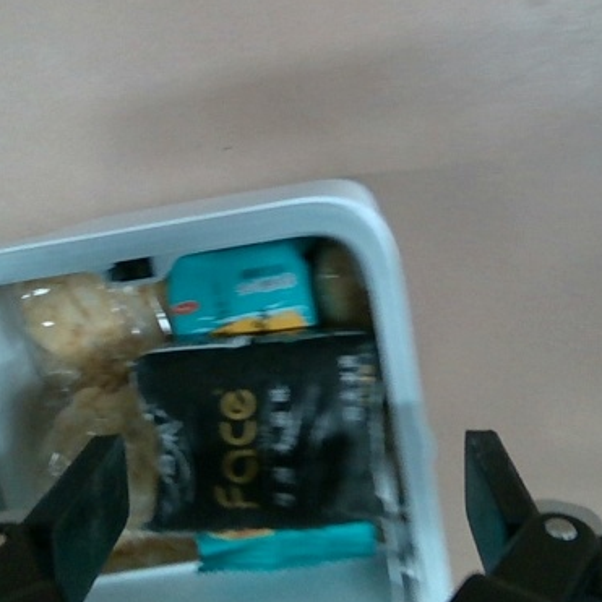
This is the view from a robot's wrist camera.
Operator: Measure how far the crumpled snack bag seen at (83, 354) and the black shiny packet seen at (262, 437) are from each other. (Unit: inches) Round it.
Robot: 3 in.
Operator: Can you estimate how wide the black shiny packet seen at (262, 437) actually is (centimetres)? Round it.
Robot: 7 cm.
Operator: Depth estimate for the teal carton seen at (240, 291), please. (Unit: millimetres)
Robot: 209 mm.
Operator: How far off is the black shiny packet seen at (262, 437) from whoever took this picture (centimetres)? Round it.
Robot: 19 cm.
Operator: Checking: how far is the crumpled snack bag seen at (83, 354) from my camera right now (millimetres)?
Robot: 222 mm.
